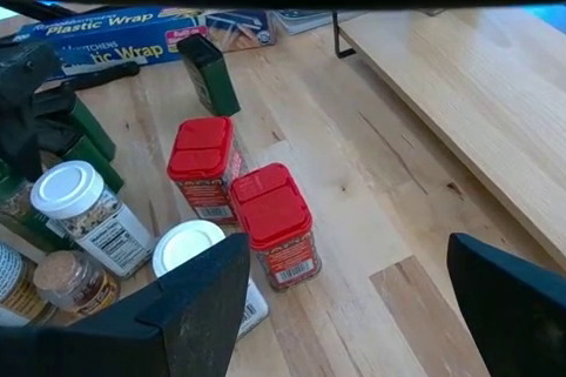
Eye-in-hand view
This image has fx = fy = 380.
For the fingertips to be even with the white-lidded jar near (71, 194), the arm must advance 14.4 centimetres.
I need to move sideways to line up with the white-lidded jar near (71, 194), and the move is 17.8 centimetres left.
